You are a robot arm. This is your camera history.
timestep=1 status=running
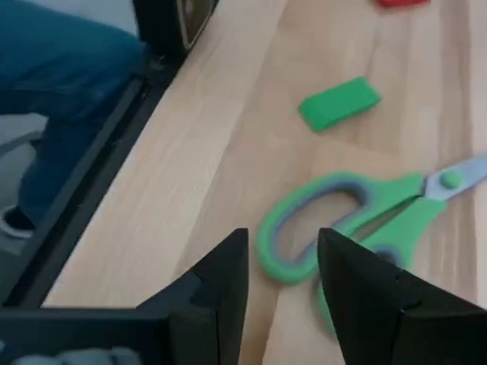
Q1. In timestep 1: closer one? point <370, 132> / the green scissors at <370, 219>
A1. the green scissors at <370, 219>

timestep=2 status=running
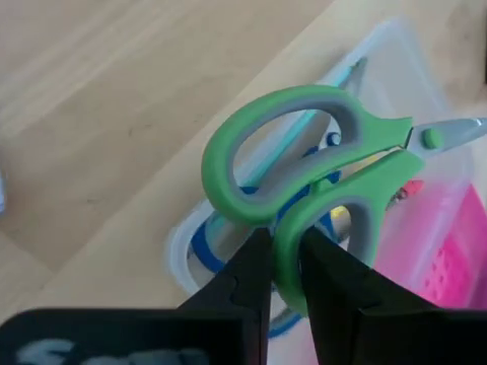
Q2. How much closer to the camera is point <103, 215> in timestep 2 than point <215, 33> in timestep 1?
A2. 3.0 in

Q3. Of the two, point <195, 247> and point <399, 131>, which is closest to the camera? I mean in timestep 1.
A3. point <195, 247>

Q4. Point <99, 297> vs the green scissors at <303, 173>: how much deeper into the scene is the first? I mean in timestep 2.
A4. ~1.3 in

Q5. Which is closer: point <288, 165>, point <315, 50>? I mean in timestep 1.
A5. point <288, 165>

